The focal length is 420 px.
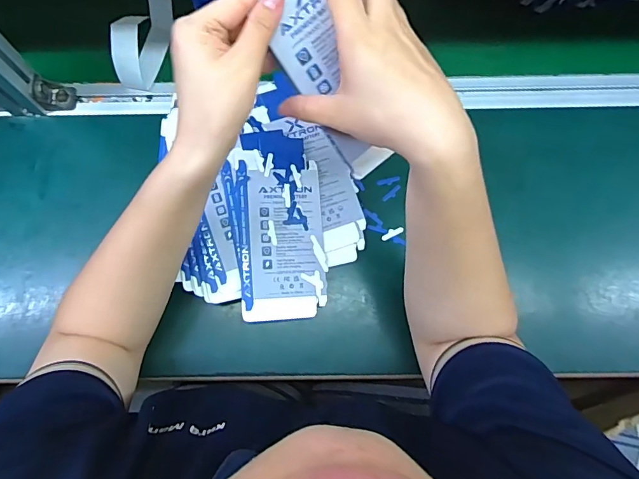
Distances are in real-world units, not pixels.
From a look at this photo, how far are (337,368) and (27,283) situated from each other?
1.129 ft

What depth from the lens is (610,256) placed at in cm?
49.1

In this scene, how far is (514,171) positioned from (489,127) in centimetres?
5.7

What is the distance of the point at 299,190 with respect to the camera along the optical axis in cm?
44.8

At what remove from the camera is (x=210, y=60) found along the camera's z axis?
27.4cm

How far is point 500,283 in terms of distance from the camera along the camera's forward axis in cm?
35.1

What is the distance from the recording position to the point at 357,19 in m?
0.275

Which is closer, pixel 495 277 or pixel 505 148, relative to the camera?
pixel 495 277

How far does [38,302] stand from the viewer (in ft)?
1.410

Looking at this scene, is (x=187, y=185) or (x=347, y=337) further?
(x=347, y=337)

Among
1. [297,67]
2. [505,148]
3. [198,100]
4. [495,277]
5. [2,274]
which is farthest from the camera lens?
[505,148]

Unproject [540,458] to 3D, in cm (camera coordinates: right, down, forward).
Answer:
(11.3, 11.3, 23.1)

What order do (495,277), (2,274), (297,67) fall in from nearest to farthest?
(297,67) < (495,277) < (2,274)

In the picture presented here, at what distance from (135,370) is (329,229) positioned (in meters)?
0.237

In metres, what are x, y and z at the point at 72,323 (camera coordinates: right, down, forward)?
(-0.206, 0.070, 0.336)

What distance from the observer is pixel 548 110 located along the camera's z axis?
0.520 meters

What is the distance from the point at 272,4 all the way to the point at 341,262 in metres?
0.254

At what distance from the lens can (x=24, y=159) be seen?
457 mm

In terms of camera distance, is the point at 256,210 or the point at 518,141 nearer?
the point at 256,210

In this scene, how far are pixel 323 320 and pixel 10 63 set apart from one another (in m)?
0.421

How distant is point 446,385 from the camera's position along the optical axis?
1.077ft

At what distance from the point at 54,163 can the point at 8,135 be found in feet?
0.205

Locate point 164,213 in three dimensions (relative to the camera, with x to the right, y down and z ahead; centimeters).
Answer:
(-11.6, -1.9, 30.9)
